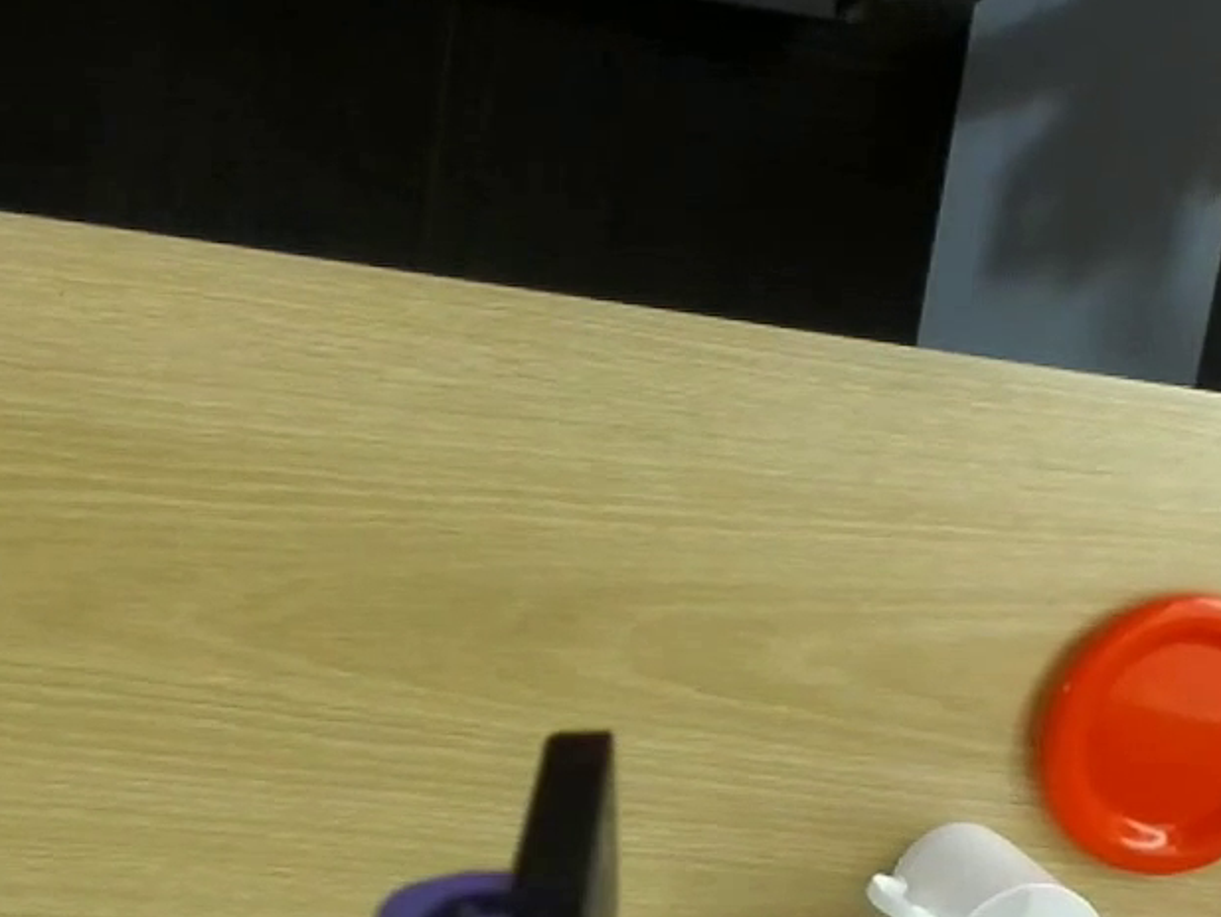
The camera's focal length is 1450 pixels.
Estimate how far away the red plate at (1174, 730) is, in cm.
69.6
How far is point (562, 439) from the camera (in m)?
0.598
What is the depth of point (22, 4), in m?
1.169
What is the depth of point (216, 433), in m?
0.570
